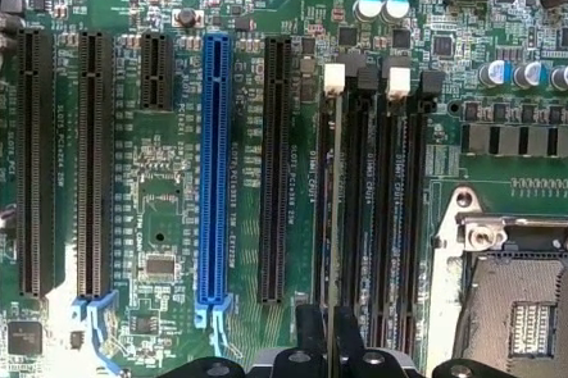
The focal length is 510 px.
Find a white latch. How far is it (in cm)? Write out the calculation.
Position in the image: (335, 82)
Opposite edges: (334, 63), (334, 96)
Apparent size = 96 - 63 = 33 px
Real size ≈ 1.1 cm
Depth = focal length × real size / apparent size = 510 × 1.1 / 33 = 17.0 cm
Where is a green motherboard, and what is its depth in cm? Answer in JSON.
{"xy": [173, 23], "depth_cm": 17.4}
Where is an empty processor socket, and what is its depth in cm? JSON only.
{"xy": [531, 304], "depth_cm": 18.2}
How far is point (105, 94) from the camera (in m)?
0.170
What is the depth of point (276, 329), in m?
0.181
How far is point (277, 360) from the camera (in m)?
0.110
